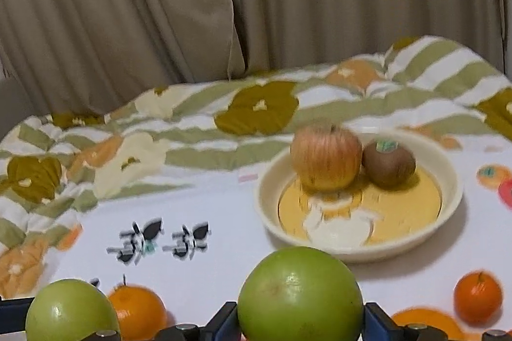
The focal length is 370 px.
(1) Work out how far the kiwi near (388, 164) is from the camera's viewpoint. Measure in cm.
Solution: about 34.5 centimeters
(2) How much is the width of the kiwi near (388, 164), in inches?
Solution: about 2.1 inches
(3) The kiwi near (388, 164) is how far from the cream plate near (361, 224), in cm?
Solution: about 6.7 centimeters
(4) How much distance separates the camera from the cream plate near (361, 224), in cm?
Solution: about 33.3 centimeters
